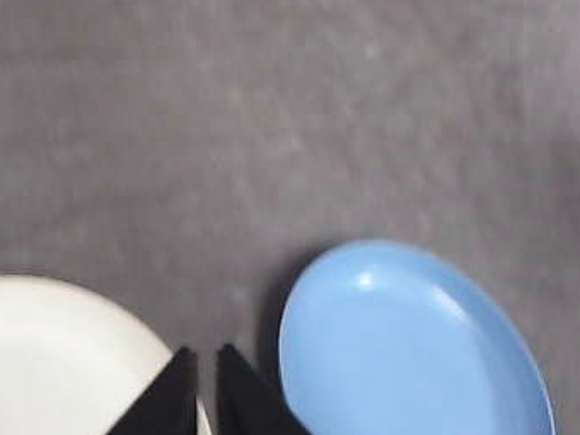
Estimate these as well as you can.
Left or right: in which direction does the blue plate near (410, 374) need to move to be horizontally centred, with the camera kept still?

left

In the direction the gripper is pointing, would moving 640 mm take the fingertips beyond the blue plate near (410, 374)? Answer yes or no.

yes

